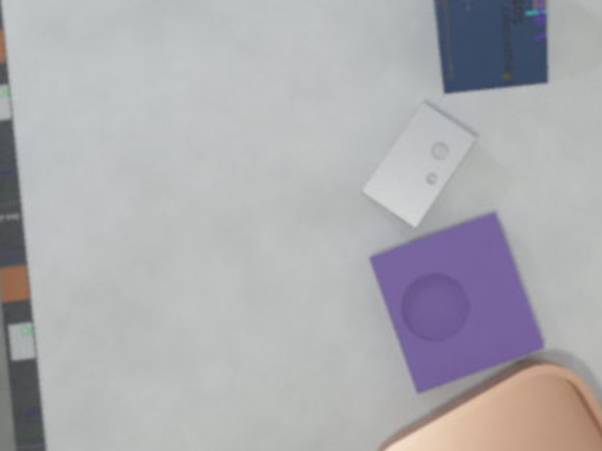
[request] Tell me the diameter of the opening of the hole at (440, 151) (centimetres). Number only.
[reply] 1
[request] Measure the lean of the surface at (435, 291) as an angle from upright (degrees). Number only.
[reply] 90
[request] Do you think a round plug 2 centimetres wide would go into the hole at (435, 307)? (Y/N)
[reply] Y.
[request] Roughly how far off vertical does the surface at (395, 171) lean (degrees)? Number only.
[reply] 90
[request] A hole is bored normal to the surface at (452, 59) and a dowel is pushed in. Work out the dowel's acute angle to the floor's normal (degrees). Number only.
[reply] 36
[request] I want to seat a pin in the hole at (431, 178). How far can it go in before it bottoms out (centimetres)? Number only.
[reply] 1
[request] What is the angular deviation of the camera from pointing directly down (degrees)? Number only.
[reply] 5
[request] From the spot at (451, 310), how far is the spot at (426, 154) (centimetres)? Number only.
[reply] 10
